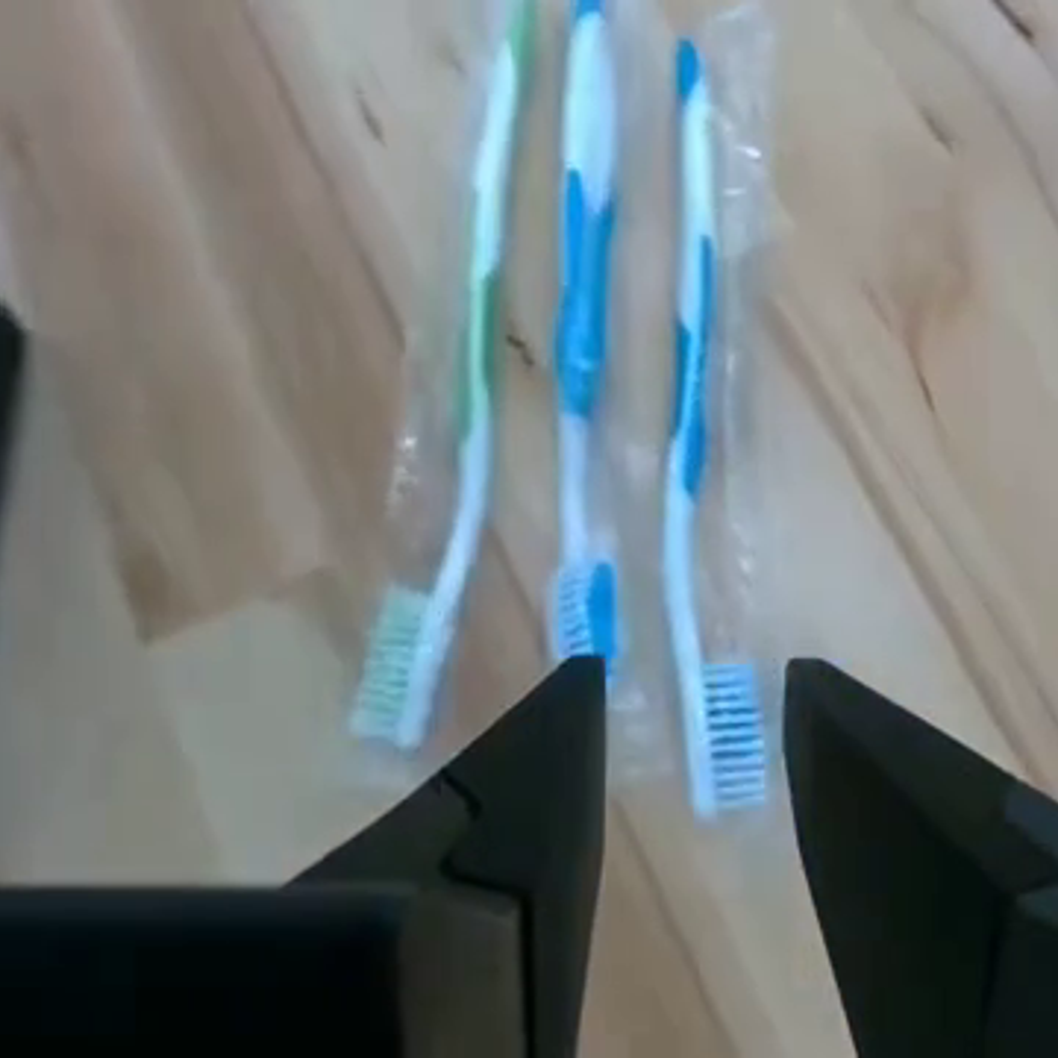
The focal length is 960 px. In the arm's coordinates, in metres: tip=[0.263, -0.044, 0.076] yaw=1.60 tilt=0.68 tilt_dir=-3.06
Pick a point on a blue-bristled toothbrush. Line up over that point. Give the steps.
Blue-bristled toothbrush: at (718, 700)
Where the gripper would land: (672, 761)
Error right in the image ≈ 0.009 m
Error up in the image ≈ 0.012 m
Image right, in the arm's axes = (cos(yaw), sin(yaw)) = (cos(1.60), sin(1.60)) = (-0.029, 1.000)
Image up, in the arm's axes = (-sin(yaw), cos(yaw)) = (-1.000, -0.029)
Move = error right × image right + error up × image up = 0.009 × (-0.029, 1.000) + 0.012 × (-1.000, -0.029) = (-0.012, 0.009) m
New position = tip + move = (0.263, -0.044) + (-0.012, 0.009) = (0.251, -0.035) m
Length of the move = √((-0.012)² + 0.009²) = 0.015 m
Lined up to begin with (within 0.02 m)? 0.015 < 0.02, so yes
